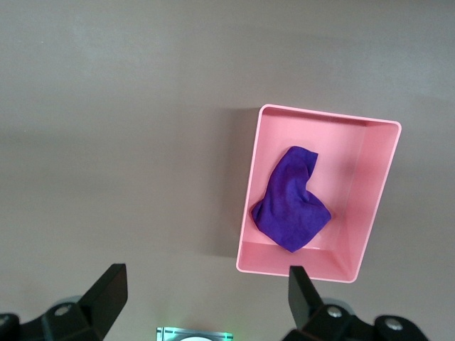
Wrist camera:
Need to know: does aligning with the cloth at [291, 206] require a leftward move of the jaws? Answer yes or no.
no
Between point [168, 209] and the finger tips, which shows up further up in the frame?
Point [168, 209] is further up in the frame.
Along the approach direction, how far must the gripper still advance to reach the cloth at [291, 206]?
Around 0.400 m to go.
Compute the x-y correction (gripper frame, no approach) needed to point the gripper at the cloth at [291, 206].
Shift 0.144 m right and 0.059 m down.
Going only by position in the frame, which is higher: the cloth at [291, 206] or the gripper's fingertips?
In the frame, the cloth at [291, 206] appears higher than the gripper's fingertips.
